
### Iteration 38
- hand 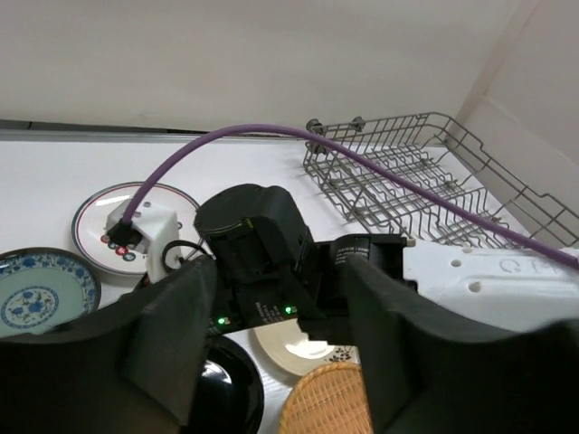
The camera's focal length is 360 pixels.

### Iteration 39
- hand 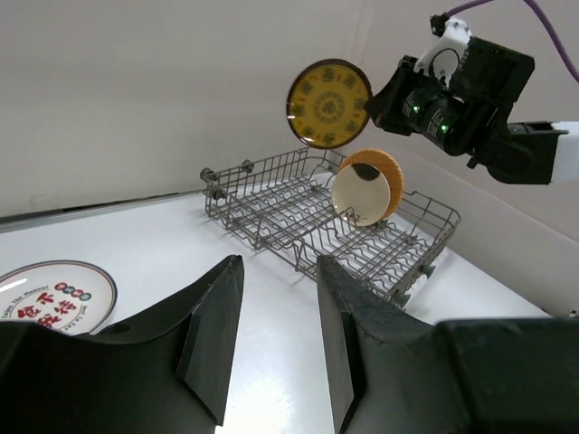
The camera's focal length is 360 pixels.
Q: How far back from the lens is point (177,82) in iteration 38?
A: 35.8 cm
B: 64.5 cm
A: B
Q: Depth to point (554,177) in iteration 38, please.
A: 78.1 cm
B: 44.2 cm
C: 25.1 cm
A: A
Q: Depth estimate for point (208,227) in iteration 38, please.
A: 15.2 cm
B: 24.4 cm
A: B
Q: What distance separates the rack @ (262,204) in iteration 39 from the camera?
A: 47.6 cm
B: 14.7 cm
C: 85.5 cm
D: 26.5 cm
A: C
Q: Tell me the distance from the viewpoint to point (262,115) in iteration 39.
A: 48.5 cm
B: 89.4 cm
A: B
